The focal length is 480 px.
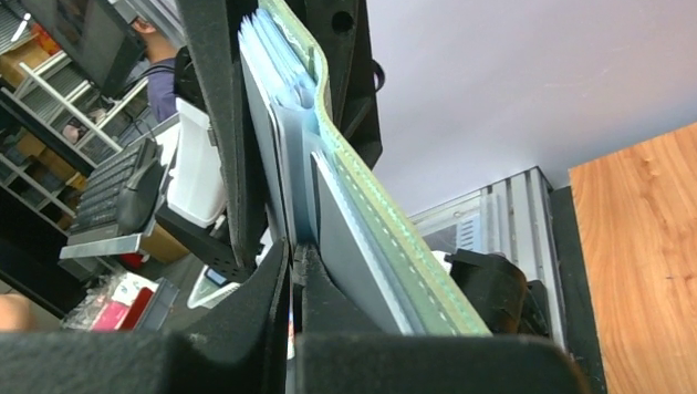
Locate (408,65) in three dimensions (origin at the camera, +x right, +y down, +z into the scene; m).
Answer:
(0.080, -0.177, 0.646)

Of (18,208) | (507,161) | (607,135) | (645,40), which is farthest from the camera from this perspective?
(18,208)

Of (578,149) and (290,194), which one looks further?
(578,149)

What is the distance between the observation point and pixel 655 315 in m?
0.46

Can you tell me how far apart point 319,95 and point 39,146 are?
4.72m

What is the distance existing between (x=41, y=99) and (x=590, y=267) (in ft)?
14.33

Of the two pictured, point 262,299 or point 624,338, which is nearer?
point 262,299

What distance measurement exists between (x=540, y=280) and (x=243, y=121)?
49.3cm

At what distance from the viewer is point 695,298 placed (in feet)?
1.49

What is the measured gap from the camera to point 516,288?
0.43 metres

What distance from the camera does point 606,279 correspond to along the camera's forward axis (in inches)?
20.50

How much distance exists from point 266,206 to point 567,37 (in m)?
0.55

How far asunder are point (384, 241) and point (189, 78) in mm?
261

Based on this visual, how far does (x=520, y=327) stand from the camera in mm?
469

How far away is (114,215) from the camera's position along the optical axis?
0.62 m

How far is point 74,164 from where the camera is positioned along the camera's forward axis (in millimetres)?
3990

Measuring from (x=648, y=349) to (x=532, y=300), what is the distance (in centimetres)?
11.2

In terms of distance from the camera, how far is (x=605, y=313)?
495mm

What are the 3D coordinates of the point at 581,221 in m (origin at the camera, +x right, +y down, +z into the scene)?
(0.280, 0.030, 0.593)

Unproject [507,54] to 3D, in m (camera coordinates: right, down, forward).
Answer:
(0.199, -0.180, 0.611)

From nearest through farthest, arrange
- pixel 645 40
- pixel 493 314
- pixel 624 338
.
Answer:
pixel 493 314, pixel 624 338, pixel 645 40

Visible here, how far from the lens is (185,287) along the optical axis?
3533 millimetres

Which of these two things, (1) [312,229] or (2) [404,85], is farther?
(2) [404,85]
